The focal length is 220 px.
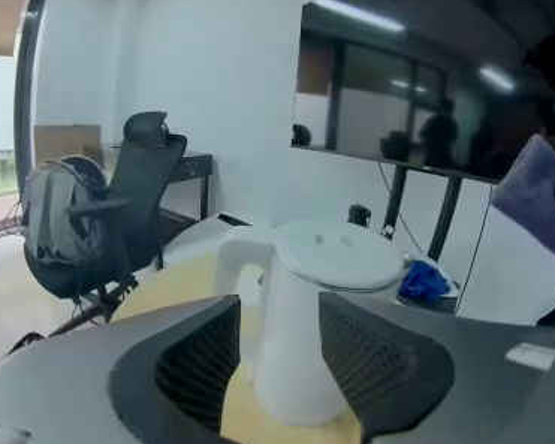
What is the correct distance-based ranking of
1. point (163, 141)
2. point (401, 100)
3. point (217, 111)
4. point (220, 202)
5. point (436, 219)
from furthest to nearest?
point (220, 202) → point (217, 111) → point (436, 219) → point (163, 141) → point (401, 100)

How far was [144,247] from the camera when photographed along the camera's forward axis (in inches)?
39.62

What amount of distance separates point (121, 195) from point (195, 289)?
863mm

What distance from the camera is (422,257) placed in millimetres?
782

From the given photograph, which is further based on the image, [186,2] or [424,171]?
[186,2]

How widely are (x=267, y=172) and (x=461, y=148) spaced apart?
1024 millimetres

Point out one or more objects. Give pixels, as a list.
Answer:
- kettle (302, 314)

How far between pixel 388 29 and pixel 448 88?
0.984ft

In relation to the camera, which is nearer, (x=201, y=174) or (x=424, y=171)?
(x=424, y=171)

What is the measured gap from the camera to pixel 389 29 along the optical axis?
550mm

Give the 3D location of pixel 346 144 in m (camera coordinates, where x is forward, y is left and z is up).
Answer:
(0.824, -0.272, 0.296)

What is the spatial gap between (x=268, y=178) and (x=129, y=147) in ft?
2.74

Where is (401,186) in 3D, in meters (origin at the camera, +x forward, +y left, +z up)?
(0.824, -0.490, 0.128)

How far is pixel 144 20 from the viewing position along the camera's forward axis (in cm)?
131.5

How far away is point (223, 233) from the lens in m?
1.21

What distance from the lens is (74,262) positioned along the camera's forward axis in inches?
26.75

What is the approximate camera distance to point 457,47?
434mm

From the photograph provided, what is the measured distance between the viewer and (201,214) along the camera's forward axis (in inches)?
63.63
